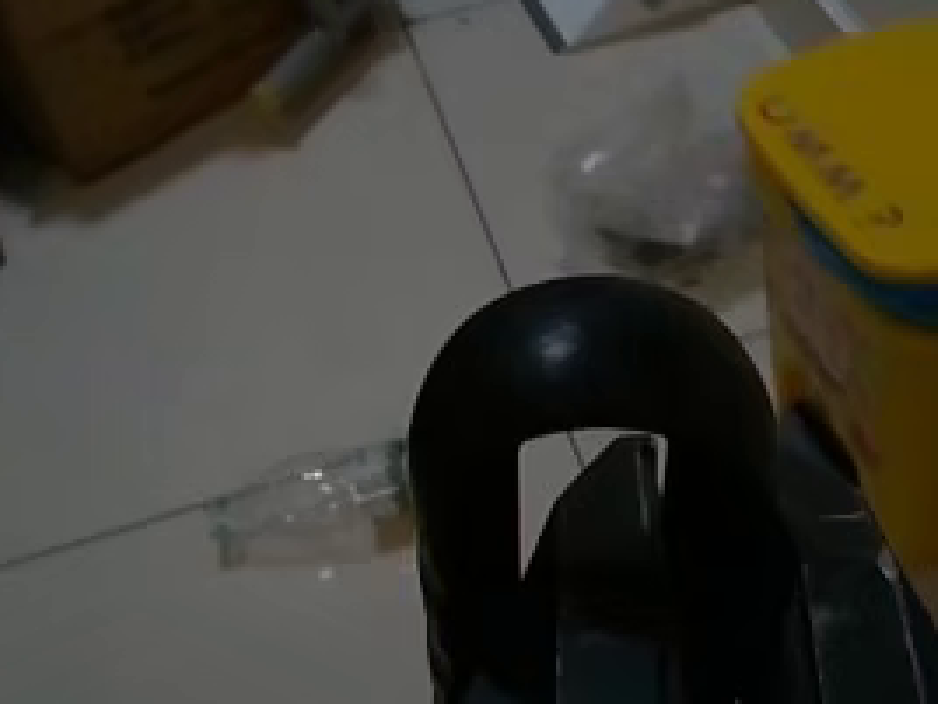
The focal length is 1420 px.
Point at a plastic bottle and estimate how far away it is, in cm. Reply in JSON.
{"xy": [334, 506], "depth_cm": 95.7}
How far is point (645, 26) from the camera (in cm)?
129.1
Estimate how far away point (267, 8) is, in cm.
125.9
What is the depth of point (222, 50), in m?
1.247
